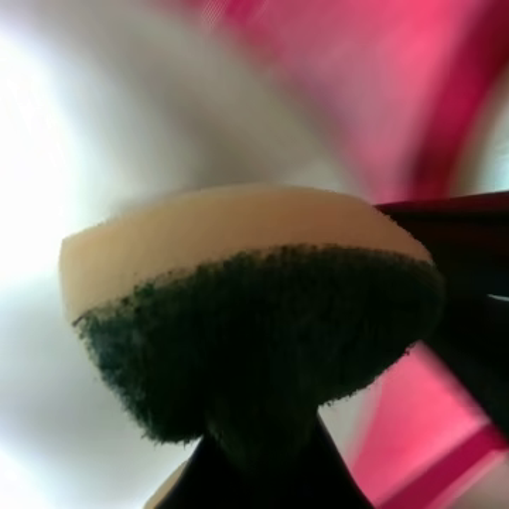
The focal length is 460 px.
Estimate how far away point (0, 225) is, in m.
0.095
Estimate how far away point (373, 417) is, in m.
0.201
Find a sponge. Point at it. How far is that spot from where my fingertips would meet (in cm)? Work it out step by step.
Where the fingertips would meet: at (265, 418), depth ≈ 9.5 cm
Sponge: at (255, 291), depth ≈ 6.5 cm
Forward = object depth - fingertip depth = 6.5 - 9.5 = -3.0 cm
Right of the fingertips ≈ -0.1 cm
Down from the fingertips ≈ -2.9 cm
Distance = sqrt(forward^2 + right^2 + down^2) = sqrt((-3.0)^2 + (-0.1)^2 + (-2.9)^2) = 4.2 cm
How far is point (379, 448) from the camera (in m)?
0.213
